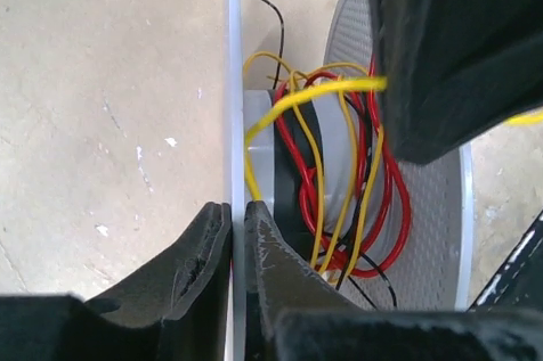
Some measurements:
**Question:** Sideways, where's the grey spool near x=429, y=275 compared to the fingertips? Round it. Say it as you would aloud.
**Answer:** Right by six centimetres

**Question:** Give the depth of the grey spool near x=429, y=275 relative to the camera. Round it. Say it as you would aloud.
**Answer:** Fifteen centimetres

